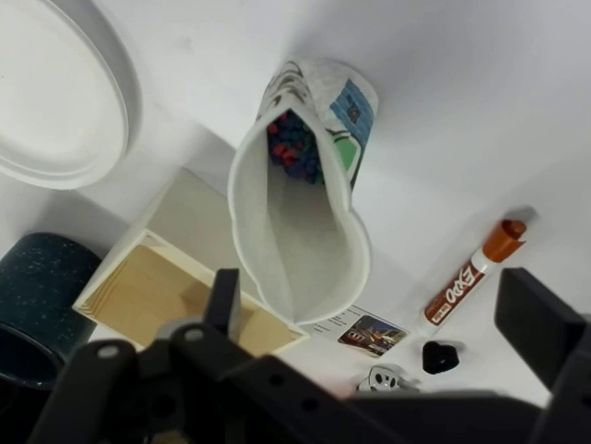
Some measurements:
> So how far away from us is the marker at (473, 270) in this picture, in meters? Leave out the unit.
0.318
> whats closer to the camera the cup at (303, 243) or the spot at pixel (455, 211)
cup at (303, 243)
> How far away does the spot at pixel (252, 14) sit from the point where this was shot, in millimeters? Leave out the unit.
251
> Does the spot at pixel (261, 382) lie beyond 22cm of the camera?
No
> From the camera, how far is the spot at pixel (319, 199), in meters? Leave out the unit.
0.266
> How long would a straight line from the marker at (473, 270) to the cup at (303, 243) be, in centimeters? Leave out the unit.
13.8
